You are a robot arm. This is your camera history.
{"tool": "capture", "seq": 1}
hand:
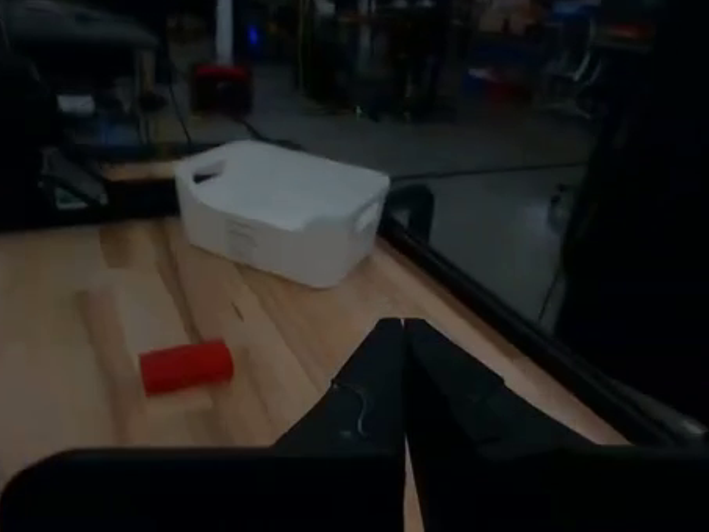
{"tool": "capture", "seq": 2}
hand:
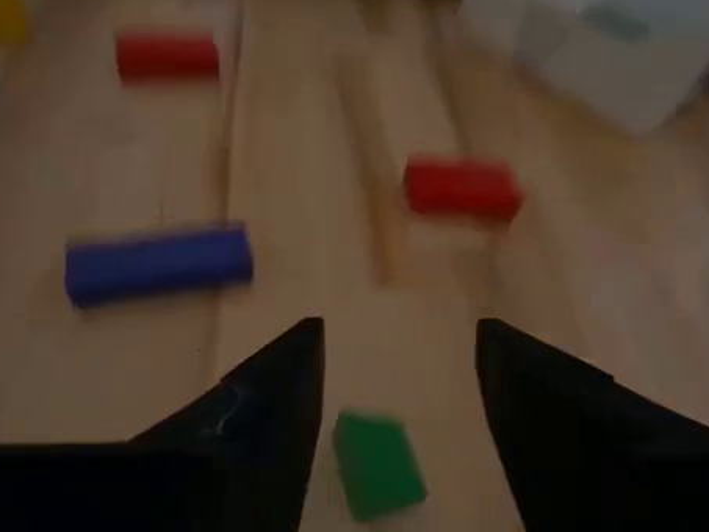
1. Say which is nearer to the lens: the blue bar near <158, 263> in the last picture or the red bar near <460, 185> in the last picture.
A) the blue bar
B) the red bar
A)
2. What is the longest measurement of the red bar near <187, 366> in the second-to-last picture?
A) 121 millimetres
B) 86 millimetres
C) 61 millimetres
C)
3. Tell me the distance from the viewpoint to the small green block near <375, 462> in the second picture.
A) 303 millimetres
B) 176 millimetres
B)
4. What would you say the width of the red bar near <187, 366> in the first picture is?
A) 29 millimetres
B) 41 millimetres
A)
